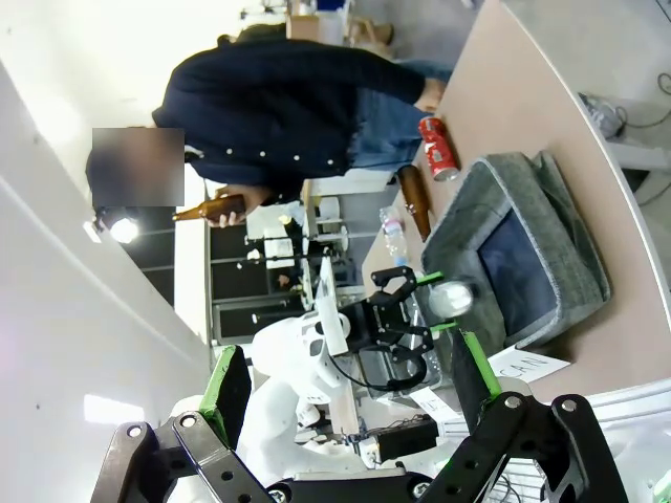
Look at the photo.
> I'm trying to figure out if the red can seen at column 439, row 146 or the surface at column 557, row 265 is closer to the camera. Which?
Looks like the surface at column 557, row 265.
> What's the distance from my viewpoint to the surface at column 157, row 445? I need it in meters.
It's 0.091 meters away.
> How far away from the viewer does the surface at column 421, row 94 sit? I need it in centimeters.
Looks like 87.0 centimeters.
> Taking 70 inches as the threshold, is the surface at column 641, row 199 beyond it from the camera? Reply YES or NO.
NO
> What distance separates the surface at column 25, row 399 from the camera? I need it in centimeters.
Around 156.2 centimeters.
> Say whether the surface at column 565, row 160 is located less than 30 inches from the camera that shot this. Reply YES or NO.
YES
